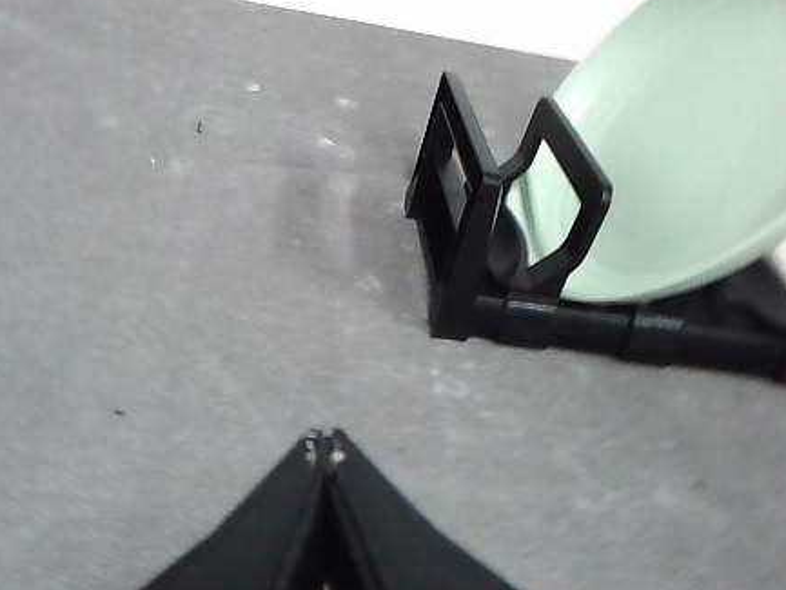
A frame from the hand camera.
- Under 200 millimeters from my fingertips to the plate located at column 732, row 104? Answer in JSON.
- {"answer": false}
